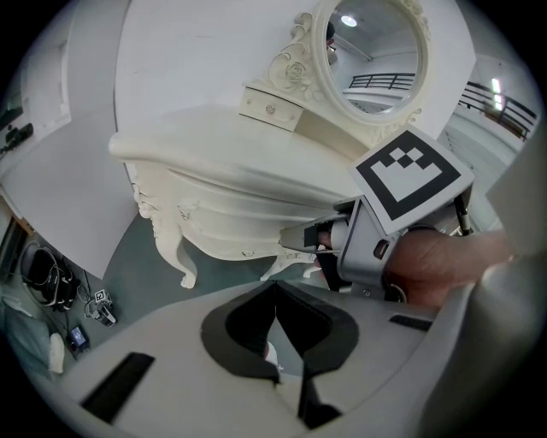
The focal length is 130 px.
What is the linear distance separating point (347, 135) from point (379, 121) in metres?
0.193

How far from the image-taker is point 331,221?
0.372ft

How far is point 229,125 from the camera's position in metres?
0.212

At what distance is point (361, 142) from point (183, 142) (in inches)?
19.71

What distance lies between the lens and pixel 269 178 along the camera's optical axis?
0.435 ft

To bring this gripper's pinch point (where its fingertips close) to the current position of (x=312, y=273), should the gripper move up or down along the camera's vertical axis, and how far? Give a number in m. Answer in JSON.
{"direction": "down", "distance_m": 0.348}

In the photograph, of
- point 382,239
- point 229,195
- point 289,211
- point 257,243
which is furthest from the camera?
point 257,243

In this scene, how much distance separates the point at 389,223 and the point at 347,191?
15.2 centimetres

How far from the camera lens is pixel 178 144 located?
118 mm

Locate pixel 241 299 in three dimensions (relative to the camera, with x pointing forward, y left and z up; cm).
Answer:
(7.1, 2.1, -5.0)

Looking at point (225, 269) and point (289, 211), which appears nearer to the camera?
point (289, 211)

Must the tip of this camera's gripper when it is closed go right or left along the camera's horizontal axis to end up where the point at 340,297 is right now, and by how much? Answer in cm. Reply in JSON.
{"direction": "right", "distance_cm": 3.5}

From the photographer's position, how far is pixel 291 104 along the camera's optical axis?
11.13 inches

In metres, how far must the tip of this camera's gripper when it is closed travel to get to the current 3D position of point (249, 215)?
0.092

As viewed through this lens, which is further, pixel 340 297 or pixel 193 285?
pixel 193 285

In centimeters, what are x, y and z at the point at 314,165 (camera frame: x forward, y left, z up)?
(21.4, -7.0, 9.4)

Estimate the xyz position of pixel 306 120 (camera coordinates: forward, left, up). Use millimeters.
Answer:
(332, -97, 300)

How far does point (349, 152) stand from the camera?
0.455 m

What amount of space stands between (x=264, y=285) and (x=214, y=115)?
0.341 meters

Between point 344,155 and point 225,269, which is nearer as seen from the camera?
point 344,155

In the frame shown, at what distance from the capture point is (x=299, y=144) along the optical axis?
281 mm

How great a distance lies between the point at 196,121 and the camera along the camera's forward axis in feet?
0.594

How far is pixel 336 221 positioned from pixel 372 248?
4.5 centimetres

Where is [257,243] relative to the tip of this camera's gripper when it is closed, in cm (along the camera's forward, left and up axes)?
(11.4, 3.8, 0.9)

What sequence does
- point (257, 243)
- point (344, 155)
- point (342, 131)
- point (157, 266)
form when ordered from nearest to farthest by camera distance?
point (257, 243), point (342, 131), point (344, 155), point (157, 266)

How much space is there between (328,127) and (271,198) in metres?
0.386

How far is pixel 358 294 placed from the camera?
7.8 cm
